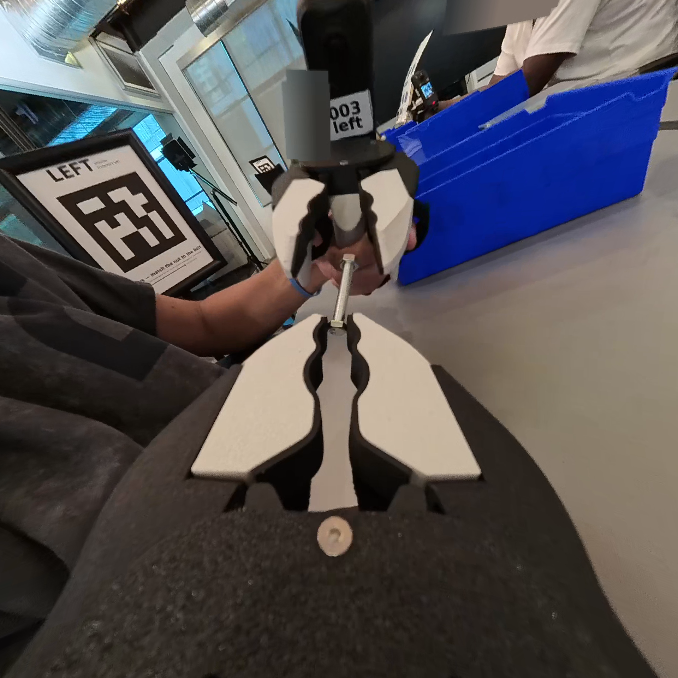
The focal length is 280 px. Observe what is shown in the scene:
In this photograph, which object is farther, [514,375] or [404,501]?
[514,375]

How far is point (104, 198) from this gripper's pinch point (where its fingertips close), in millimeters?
652

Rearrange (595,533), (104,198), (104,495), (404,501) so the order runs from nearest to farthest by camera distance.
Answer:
(404,501)
(595,533)
(104,495)
(104,198)

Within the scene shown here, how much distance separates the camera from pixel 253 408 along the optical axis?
7.8 centimetres

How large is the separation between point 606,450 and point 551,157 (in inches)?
11.07

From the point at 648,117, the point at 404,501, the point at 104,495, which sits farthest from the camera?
the point at 648,117

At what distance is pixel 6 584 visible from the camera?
0.535 ft

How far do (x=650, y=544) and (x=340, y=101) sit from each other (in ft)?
0.976

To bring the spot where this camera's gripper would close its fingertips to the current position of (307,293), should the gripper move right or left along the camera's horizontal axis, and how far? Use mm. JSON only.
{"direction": "left", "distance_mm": 41}

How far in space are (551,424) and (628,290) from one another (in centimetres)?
13.9

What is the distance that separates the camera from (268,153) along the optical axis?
463.5 cm

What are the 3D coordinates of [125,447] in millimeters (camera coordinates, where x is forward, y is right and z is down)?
(223, -167, 85)

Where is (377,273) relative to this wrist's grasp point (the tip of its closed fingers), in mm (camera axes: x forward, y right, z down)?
(114, 35, -50)

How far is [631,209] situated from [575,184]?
6.0cm

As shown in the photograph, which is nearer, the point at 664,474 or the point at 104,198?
the point at 664,474

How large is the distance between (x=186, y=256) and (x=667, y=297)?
29.23 inches

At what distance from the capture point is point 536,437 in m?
0.168

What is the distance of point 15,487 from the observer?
0.621 feet

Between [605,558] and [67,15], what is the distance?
13.984ft

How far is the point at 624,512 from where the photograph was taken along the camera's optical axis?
0.127 metres

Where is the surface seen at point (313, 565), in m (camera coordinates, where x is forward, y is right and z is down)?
(0.046, -0.004, 0.036)

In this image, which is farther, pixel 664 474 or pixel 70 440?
pixel 70 440

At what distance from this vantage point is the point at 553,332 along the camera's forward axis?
0.220 metres

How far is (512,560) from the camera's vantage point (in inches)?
1.83

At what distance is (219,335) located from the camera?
41.2cm

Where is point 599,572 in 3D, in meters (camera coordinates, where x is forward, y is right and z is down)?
(0.117, 0.108, 0.096)

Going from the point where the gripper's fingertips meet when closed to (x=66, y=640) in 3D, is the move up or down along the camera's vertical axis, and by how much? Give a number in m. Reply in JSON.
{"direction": "down", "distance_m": 0.053}
